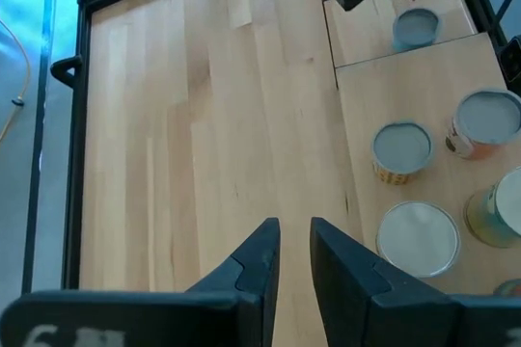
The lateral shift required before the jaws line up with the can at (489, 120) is 21.7 centimeters right.
